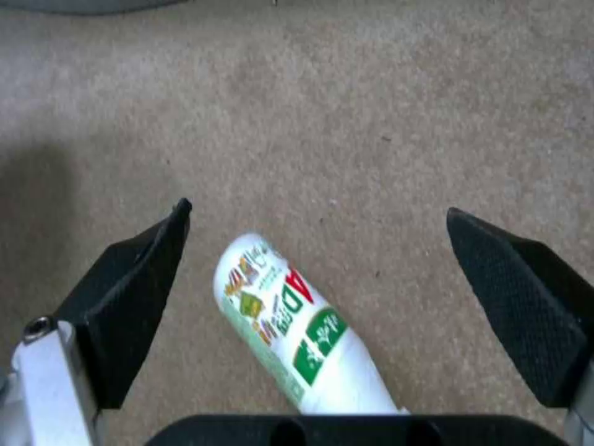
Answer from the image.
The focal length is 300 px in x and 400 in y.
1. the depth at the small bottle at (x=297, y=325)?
17.5 cm.
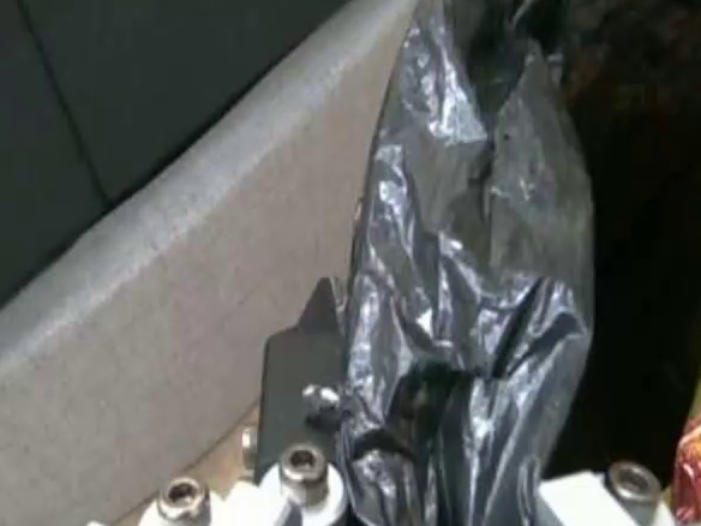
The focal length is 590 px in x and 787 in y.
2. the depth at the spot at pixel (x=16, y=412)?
29.2 cm.
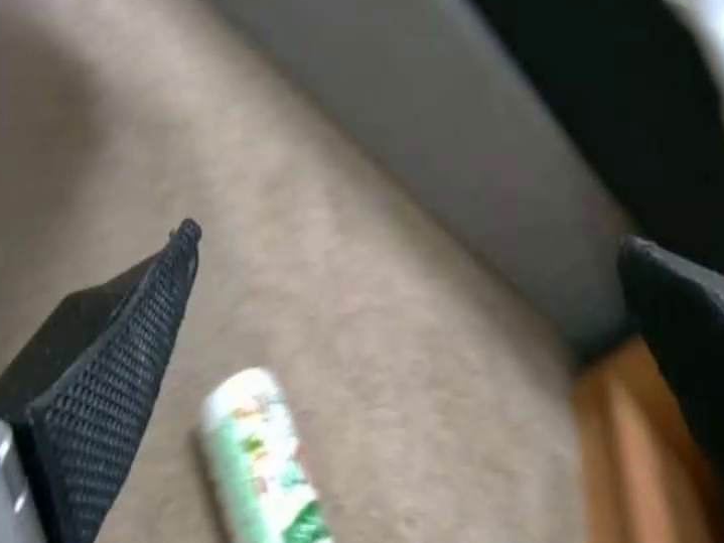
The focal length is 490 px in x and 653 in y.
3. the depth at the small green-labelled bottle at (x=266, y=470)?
28.6 cm.
